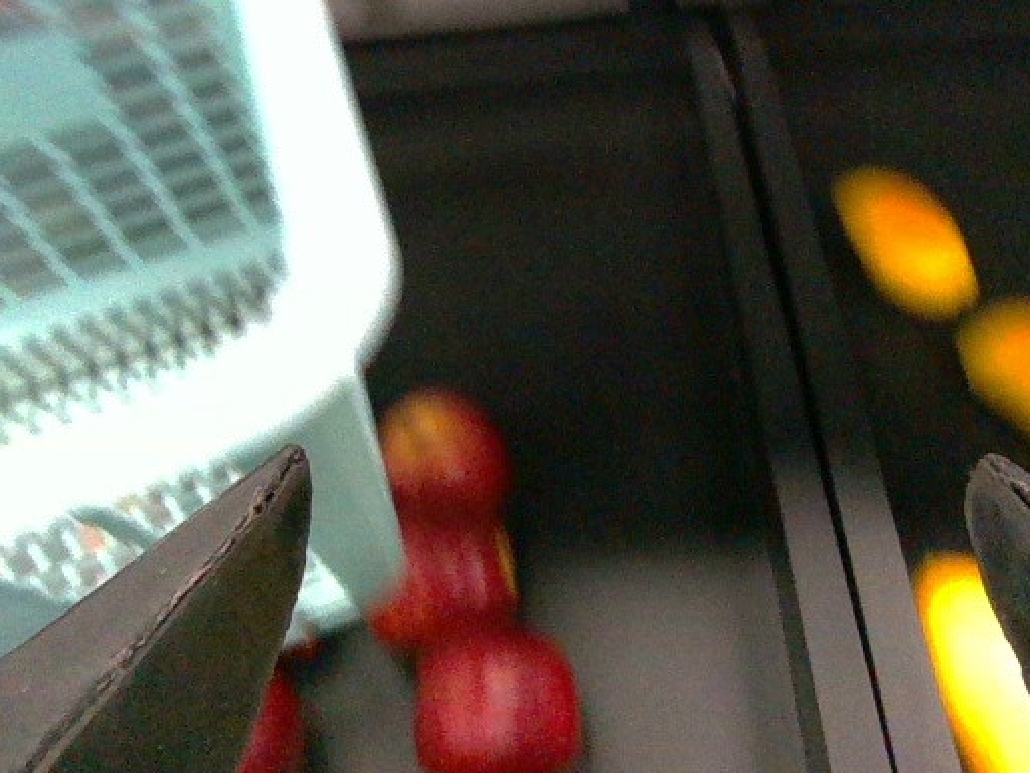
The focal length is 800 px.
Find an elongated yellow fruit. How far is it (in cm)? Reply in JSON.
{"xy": [908, 244], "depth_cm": 56.3}
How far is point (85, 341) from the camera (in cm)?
40.1
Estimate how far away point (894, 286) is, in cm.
56.5
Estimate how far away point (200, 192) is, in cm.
37.7
